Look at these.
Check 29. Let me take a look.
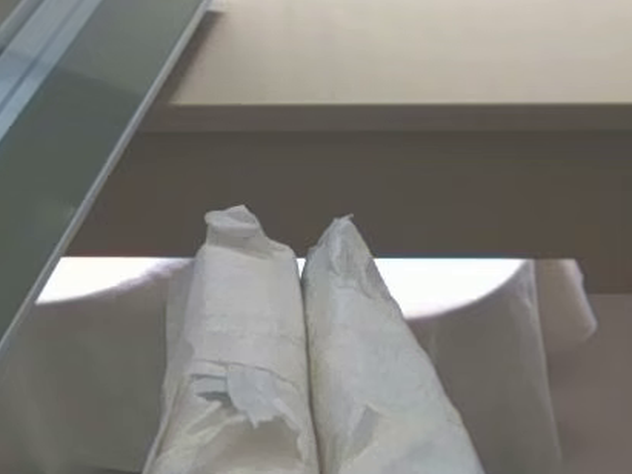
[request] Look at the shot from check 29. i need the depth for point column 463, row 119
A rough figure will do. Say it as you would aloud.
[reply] Four hundred fifty-eight millimetres
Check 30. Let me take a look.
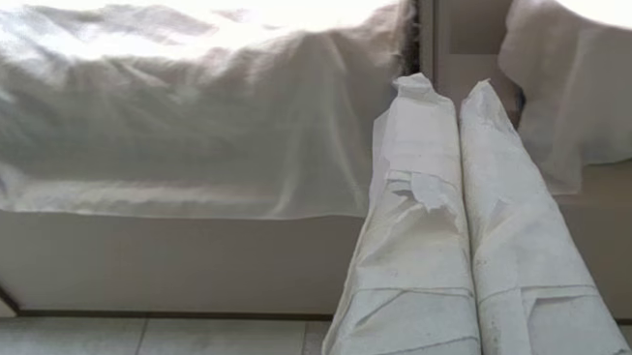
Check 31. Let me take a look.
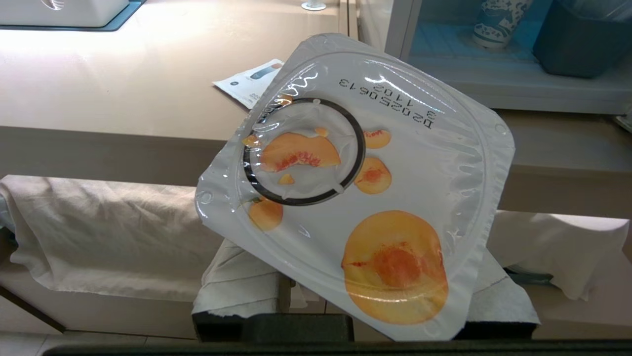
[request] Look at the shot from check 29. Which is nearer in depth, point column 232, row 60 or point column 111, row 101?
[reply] Point column 111, row 101
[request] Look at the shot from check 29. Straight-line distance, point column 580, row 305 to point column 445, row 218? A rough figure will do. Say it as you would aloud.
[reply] Three hundred fifty-one millimetres
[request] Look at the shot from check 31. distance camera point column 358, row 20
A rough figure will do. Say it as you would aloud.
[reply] Six hundred fifty-three millimetres
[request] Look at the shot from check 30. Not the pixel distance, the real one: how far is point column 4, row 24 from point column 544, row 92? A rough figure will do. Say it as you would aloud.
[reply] Eight hundred fifteen millimetres
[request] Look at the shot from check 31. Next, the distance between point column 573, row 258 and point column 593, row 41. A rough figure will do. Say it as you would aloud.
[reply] Five hundred four millimetres
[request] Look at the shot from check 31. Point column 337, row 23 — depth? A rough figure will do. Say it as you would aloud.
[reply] Six hundred seventy-one millimetres
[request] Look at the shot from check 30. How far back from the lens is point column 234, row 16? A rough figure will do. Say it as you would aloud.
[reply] Nine hundred forty-nine millimetres
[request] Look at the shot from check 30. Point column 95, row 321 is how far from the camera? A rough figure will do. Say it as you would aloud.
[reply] One thousand three hundred fifty-two millimetres
